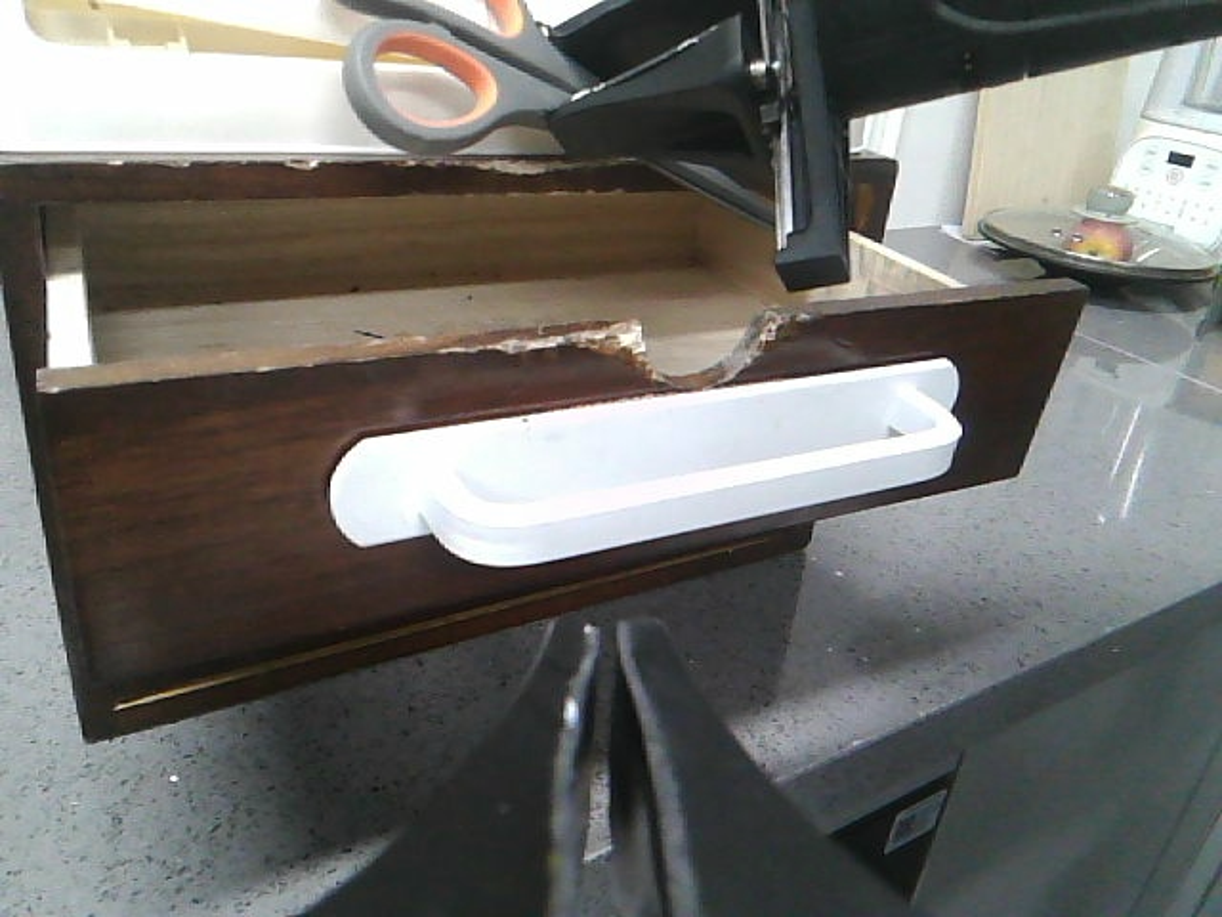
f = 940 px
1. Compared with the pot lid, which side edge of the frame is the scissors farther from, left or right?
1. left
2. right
2
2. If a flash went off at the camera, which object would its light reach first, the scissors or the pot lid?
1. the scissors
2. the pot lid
1
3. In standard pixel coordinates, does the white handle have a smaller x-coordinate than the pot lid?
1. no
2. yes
2
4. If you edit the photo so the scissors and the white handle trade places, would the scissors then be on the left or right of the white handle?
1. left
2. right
2
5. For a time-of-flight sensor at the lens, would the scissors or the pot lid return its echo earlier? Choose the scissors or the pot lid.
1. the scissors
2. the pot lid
1
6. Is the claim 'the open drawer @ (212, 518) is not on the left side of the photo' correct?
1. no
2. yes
1
